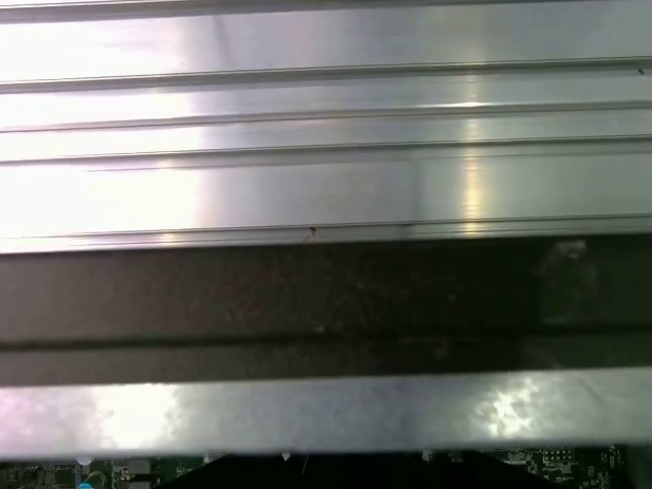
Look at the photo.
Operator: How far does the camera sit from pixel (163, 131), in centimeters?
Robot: 21.4 centimeters
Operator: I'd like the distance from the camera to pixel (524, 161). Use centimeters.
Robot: 21.3 centimeters
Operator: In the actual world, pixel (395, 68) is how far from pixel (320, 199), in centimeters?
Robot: 7.6 centimeters
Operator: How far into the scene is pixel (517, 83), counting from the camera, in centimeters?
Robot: 21.2 centimeters
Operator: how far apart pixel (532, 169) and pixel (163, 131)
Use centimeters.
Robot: 19.0 centimeters
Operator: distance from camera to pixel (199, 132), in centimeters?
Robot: 21.4 centimeters
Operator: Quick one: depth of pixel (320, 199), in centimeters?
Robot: 21.5 centimeters
